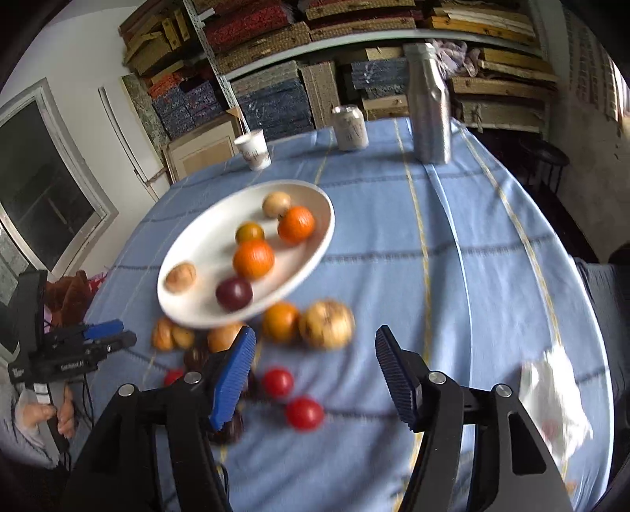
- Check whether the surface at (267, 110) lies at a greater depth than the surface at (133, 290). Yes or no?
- Yes.
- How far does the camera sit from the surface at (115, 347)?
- 17.6 centimetres.
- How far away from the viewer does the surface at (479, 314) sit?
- 18.0 centimetres.
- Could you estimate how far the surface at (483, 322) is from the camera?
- 17.4 centimetres.
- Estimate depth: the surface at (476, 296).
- 19.2 centimetres.
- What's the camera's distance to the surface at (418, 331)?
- 18.9 centimetres.
